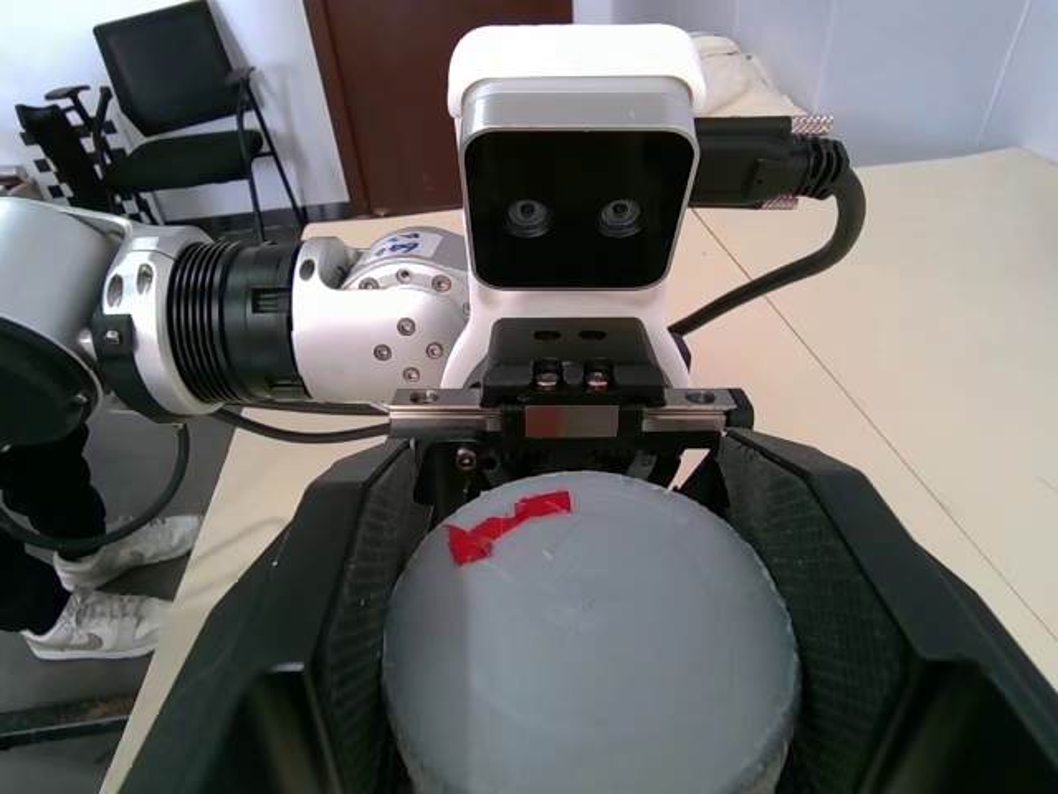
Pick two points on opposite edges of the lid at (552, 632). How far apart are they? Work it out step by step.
Real size ≈ 4.5 cm
Edges: (384, 632), (794, 632)
Size in the image = 794 - 384 = 410 px
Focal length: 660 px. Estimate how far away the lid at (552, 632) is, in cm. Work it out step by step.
Distance = focal length · real size / size in the image = 660 · 4.5 / 410 = 7.2 cm
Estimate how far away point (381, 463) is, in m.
0.08
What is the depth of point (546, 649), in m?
0.07
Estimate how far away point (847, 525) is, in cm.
6.6
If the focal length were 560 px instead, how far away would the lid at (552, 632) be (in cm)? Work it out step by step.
Distance = focal length · real size / size in the image = 560 · 4.5 / 410 = 6.1 cm
